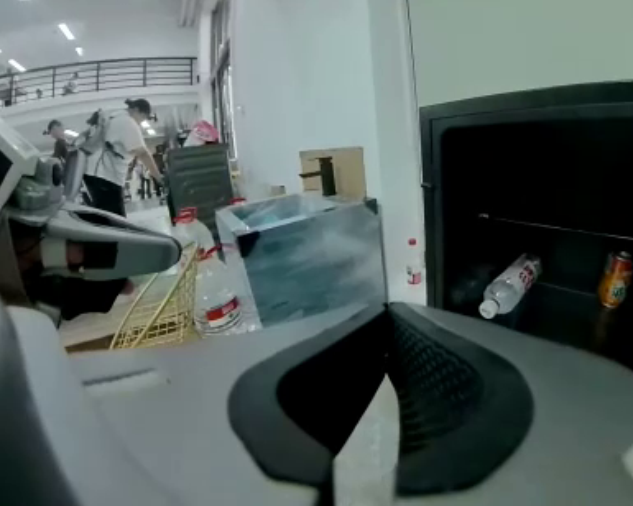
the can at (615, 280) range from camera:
26.1 cm
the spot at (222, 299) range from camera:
135.2 cm
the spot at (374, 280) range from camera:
100.2 cm
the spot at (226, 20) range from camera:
338.6 cm
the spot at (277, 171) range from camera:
179.6 cm
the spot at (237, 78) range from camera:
218.1 cm
